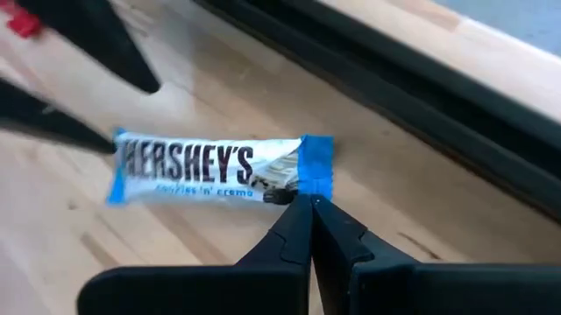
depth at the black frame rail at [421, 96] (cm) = 8.5
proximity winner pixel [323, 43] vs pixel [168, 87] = pixel [323, 43]
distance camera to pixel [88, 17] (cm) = 9.6
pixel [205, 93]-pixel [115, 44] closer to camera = pixel [115, 44]
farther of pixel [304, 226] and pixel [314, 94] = pixel [314, 94]
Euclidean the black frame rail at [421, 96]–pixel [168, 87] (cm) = 11.4
